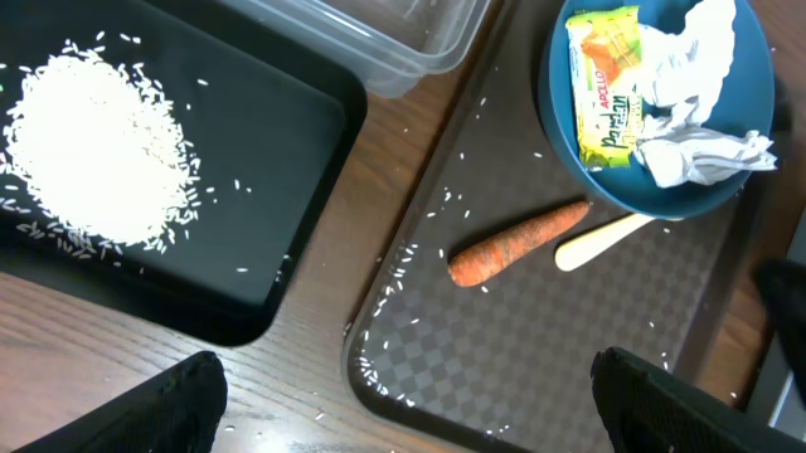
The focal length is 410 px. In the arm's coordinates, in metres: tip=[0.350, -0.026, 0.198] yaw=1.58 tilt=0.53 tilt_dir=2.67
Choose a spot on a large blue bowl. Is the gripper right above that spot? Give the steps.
Large blue bowl: pixel (625, 186)
Where the gripper would land: (330, 274)
Offset right in the picture ≈ 0.230 m
Offset up in the picture ≈ 0.069 m
Picture right, in the arm's axes = (cos(yaw), sin(yaw)) = (cos(1.58), sin(1.58)) = (-0.009, 1.000)
Picture up, in the arm's axes = (-sin(yaw), cos(yaw)) = (-1.000, -0.009)
Move = offset right × picture right + offset up × picture up = 0.230 × (-0.009, 1.000) + 0.069 × (-1.000, -0.009) = (-0.071, 0.229) m
Goal = tip + move = (0.350, -0.026) + (-0.071, 0.229) = (0.279, 0.203) m
Distance to move = √((-0.071)² + 0.229²) = 0.240 m
Lined up (within 0.02 m)? 0.240 ≥ 0.02, so no
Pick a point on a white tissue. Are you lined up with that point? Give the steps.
White tissue: pixel (698, 156)
Where the gripper would land: (330, 274)
Offset right in the picture ≈ 0.279 m
Offset up in the picture ≈ 0.092 m
Picture right, in the arm's axes = (cos(yaw), sin(yaw)) = (cos(1.58), sin(1.58)) = (-0.009, 1.000)
Picture up, in the arm's axes = (-sin(yaw), cos(yaw)) = (-1.000, -0.009)
Move = offset right × picture right + offset up × picture up = 0.279 × (-0.009, 1.000) + 0.092 × (-1.000, -0.009) = (-0.095, 0.278) m
Goal = tip + move = (0.350, -0.026) + (-0.095, 0.278) = (0.255, 0.252) m
Distance to move = √((-0.095)² + 0.278²) = 0.294 m
Lined up (within 0.02 m)? 0.294 ≥ 0.02, so no
